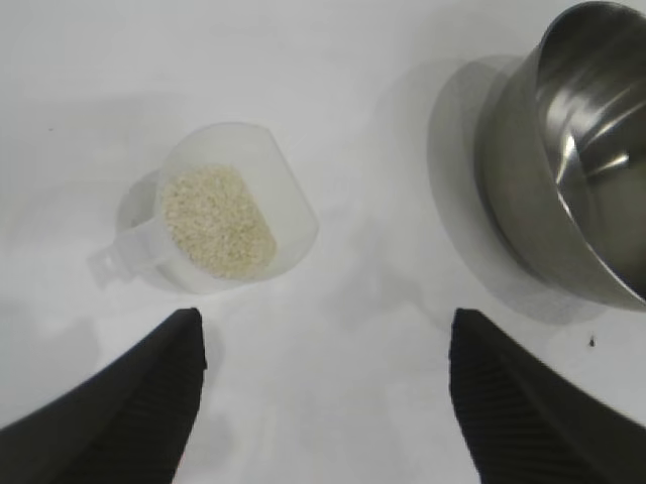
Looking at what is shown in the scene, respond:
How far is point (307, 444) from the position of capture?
0.931 ft

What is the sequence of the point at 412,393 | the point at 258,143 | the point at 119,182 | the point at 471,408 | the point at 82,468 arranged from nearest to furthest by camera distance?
1. the point at 82,468
2. the point at 471,408
3. the point at 258,143
4. the point at 119,182
5. the point at 412,393

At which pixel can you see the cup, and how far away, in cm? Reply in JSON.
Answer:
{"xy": [217, 207], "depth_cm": 25.4}

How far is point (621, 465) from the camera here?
0.07 m

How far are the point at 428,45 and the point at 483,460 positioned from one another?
13.92 inches

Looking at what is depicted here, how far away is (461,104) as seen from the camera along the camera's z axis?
40.1 centimetres

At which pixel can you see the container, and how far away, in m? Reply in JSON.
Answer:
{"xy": [565, 171], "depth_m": 0.413}

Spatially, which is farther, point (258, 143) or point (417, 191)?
point (417, 191)

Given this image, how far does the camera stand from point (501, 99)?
344mm

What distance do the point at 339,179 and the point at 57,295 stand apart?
0.569 feet

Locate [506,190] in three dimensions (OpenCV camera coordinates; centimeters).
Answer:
(11.0, -2.4, 32.6)

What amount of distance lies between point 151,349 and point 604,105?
40.1 centimetres

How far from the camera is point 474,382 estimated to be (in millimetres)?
108

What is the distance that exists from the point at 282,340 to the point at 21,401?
126mm

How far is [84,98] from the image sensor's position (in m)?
0.28

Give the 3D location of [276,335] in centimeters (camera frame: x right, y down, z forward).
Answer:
(-3.0, 6.0, 29.2)

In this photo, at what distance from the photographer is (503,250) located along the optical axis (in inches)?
14.98

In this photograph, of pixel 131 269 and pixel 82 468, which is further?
pixel 131 269

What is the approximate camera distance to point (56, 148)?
0.27 metres
